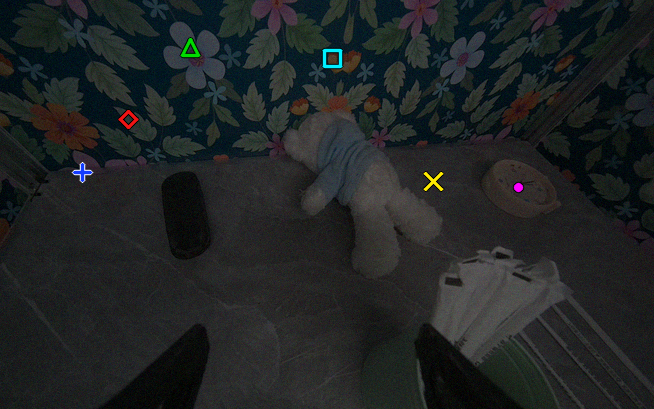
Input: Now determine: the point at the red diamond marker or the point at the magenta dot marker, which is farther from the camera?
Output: point at the magenta dot marker
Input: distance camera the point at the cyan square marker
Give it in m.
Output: 0.400
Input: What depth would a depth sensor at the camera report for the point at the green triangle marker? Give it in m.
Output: 0.350
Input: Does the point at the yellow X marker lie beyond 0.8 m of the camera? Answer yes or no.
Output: No
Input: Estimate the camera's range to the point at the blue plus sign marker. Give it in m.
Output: 0.439
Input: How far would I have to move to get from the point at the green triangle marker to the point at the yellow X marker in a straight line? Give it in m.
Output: 0.521
